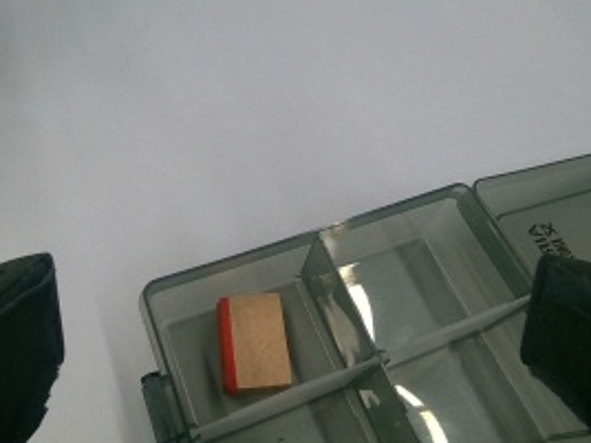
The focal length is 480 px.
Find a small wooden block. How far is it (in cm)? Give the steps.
Pixel: (252, 336)
Opposite edges: (250, 297), (258, 391)
Span in pixels = √((258 - 250)² + (391 - 297)²) = 94 px
Physical span ≈ 3.4 cm
Depth = focal length × physical span / span in pixels = 480 × 3.4 / 94 = 17.4 cm
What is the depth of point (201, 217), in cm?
21.8
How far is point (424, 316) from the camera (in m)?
0.201
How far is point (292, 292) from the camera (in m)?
0.199
